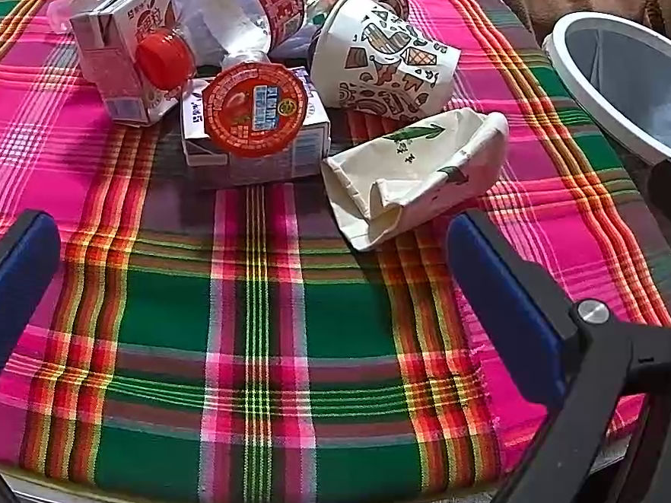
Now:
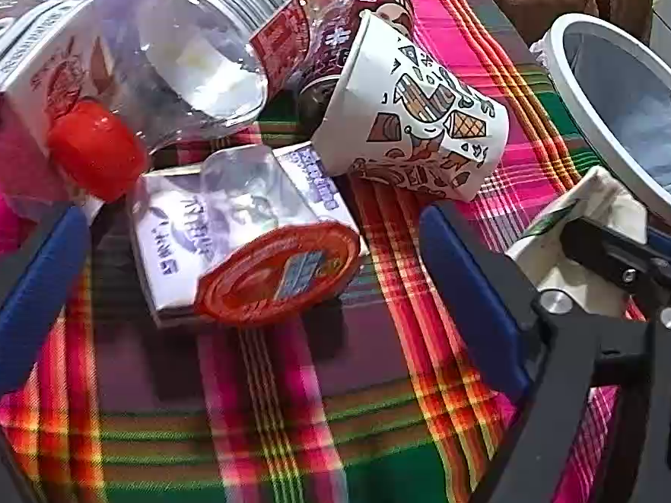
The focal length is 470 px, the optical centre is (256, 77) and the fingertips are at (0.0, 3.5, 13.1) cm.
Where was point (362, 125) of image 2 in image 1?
[340, 57]
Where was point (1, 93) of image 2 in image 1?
[110, 16]
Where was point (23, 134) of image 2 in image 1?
[121, 45]
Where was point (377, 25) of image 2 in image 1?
out of view
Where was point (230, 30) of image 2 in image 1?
out of view
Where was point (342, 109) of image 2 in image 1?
[326, 47]
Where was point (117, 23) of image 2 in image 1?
out of view
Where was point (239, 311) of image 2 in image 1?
[232, 136]
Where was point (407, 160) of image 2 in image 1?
[378, 85]
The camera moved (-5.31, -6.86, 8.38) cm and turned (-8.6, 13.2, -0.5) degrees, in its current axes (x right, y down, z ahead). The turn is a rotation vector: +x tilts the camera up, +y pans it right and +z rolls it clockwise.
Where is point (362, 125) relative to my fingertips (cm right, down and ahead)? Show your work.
Match in image 1: (340, 57)
Lens distortion: small
With the camera's turn undone = (340, 57) rotated by (8.6, -13.2, 0.5) degrees = (232, -14)
Shift in y = -14 - 125 = -139 px
Pixels from centre = -14 - 77 = -91 px
Depth = (focal length * move down - pixels from centre * move ahead) / shift = (470 * (-6.86) - (-91) * 8.38) / (-139) = (-3224.2 - (-762.58)) / (-139) = -2461.62 / (-139) = 17.7 cm
Right of the camera = (x - centre x) * depth / focal length = (362 - 256) * 17.7 / 470 = 4.0 cm
Down from the camera = (y - centre y) * depth / focal length = (125 - 77) * 17.7 / 470 = 1.8 cm
Offset = (right, down, depth) - fingertips = (4.0, 1.8, 17.7) - (0.0, 3.5, 13.1) = (4.0, -1.7, 4.6) cm
Is that point where the fingertips would close? no
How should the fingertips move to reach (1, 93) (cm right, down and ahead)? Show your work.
Match in image 1: (110, 16)
Lens distortion: significant, but it mostly cancels in the depth
With the camera's turn undone = (110, 16) rotated by (8.6, -13.2, 0.5) degrees = (-27, -71)
Shift in y = -71 - 93 = -164 px
Pixels from centre = -71 - 77 = -148 px
Depth = (focal length * move down - pixels from centre * move ahead) / shift = (470 * (-6.86) - (-148) * 8.38) / (-164) = (-3224.2 - (-1240.24)) / (-164) = -1983.96 / (-164) = 12.1 cm
Right of the camera ~ -7.3 cm
Down from the camera ~ 0.5 cm
Offset = (right, down, depth) - fingertips = (-7.3, 0.5, 12.1) - (0.0, 3.5, 13.1) = (-7.3, -3.0, -1.0) cm
Is that point where the fingertips would close? no
